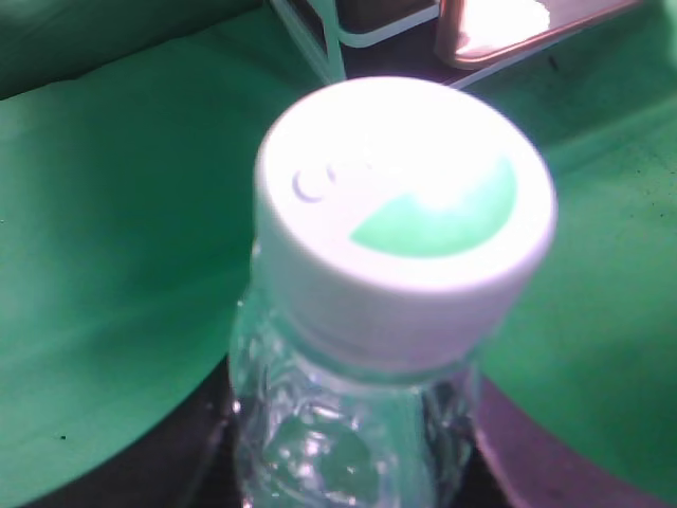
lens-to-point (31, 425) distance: 15.0 inches
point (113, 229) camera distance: 18.1 inches
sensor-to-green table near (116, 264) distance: 17.4 inches
